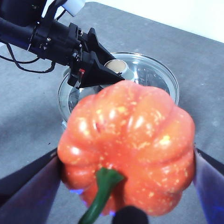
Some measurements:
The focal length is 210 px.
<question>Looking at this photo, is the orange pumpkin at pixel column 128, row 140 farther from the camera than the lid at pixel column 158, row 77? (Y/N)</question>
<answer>N</answer>
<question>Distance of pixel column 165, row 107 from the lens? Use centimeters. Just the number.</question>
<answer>10.3</answer>
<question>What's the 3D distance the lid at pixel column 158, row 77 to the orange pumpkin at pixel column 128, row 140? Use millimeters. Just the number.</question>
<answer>389</answer>
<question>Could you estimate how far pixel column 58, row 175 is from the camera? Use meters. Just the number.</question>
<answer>0.111</answer>
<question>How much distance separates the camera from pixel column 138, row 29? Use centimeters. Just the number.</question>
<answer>82.3</answer>
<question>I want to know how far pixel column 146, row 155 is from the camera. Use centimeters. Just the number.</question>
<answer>9.5</answer>
